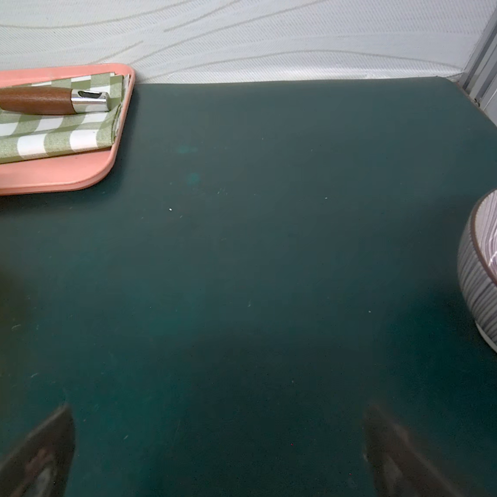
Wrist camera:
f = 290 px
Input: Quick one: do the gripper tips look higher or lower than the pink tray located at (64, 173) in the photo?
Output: In the photo, the gripper tips appear lower than the pink tray located at (64, 173).
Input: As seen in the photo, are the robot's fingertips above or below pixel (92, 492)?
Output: In the photo, the robot's fingertips are above pixel (92, 492).
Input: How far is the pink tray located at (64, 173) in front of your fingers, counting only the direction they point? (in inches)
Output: About 8.3 inches, forward only.
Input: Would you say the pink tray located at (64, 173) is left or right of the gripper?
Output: Left for the pink tray located at (64, 173).
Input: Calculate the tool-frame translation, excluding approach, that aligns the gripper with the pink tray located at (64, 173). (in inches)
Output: It's 5.4 inches to the left and 1.2 inches up.
